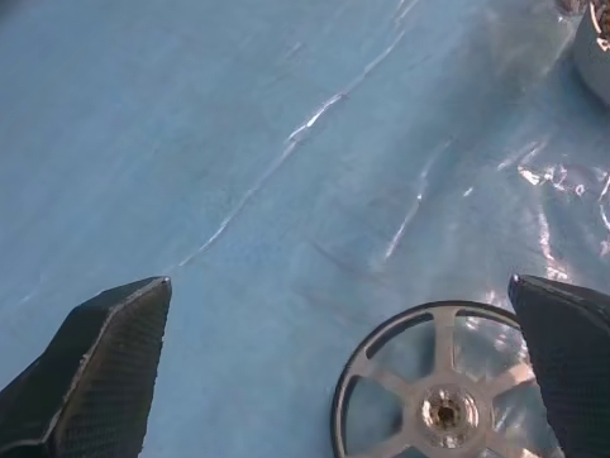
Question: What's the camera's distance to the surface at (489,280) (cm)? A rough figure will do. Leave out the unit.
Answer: 21

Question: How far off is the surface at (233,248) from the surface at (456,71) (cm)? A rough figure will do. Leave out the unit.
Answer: 15

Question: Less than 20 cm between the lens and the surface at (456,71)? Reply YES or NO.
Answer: NO

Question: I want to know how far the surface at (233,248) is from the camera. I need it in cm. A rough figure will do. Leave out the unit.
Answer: 23

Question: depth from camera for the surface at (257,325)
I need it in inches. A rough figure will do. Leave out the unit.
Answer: 8

